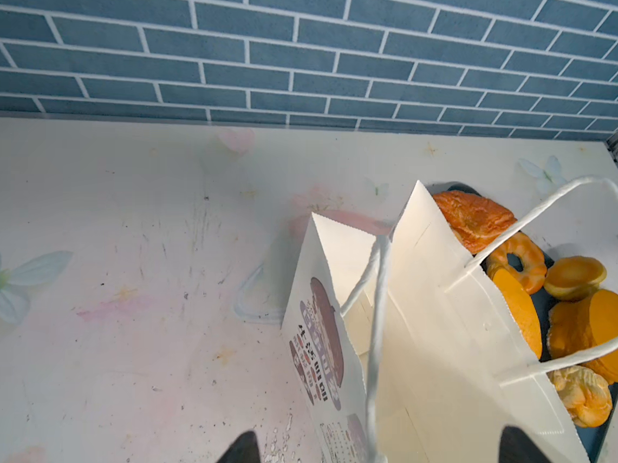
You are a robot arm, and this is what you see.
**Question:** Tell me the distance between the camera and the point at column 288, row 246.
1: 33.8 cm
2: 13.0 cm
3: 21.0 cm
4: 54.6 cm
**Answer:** 4

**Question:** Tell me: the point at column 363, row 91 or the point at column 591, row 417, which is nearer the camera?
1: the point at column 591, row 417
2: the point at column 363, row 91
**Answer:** 1

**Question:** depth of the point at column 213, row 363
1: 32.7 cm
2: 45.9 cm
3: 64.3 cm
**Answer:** 2

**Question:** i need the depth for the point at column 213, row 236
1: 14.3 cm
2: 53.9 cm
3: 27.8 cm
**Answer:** 2

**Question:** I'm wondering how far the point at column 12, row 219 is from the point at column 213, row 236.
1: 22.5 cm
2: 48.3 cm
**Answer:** 1

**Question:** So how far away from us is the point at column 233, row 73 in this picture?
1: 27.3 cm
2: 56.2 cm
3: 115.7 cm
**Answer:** 2

